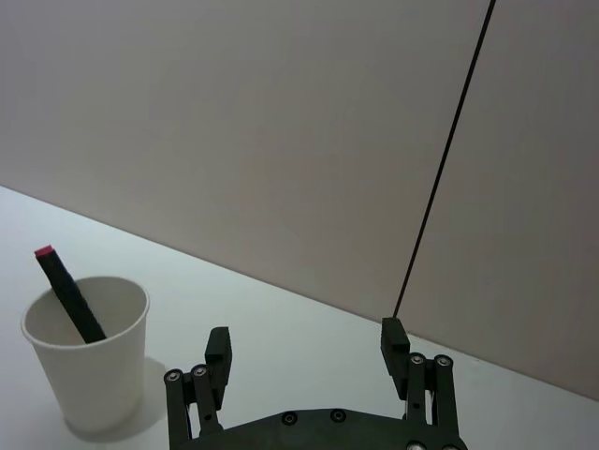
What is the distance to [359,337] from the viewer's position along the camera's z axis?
1.546 ft

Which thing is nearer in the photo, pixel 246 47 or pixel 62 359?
pixel 62 359

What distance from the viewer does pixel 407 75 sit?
14.46 inches

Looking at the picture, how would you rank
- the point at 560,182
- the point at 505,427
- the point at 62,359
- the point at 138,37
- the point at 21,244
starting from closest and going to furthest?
the point at 62,359 → the point at 560,182 → the point at 505,427 → the point at 138,37 → the point at 21,244

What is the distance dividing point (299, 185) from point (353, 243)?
9.9 centimetres

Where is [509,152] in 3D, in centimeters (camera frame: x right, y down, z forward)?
(20.7, -7.1, 35.7)

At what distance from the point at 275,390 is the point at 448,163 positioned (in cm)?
30.0

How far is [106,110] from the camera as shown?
529 mm

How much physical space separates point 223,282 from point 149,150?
21.8 cm

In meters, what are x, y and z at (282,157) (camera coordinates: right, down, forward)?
(-0.018, -0.085, 0.455)

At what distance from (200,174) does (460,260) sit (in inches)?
13.87

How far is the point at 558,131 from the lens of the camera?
33.3 centimetres

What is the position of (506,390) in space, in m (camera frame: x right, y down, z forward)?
(0.243, 0.191, 0.424)

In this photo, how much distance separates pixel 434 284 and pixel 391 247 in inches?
2.71

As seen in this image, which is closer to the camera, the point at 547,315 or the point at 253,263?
the point at 547,315

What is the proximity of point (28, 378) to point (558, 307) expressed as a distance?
0.556 meters

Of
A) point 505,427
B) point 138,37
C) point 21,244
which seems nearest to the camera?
point 505,427

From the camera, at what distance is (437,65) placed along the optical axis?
0.353m

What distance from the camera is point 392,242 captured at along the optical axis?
1.458 ft

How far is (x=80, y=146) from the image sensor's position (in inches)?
22.71

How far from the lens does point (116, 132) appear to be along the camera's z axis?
0.539 m

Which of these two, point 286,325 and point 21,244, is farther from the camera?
point 21,244

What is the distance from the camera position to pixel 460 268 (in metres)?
0.424
